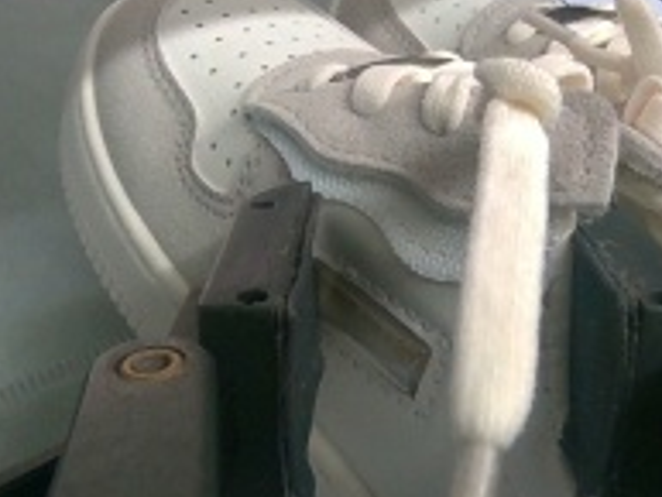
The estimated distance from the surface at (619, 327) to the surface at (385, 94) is 4.3 cm.
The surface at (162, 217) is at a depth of 11.4 cm.
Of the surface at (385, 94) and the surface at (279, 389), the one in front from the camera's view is the surface at (279, 389).
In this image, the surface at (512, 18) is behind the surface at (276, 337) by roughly 9.0 cm.
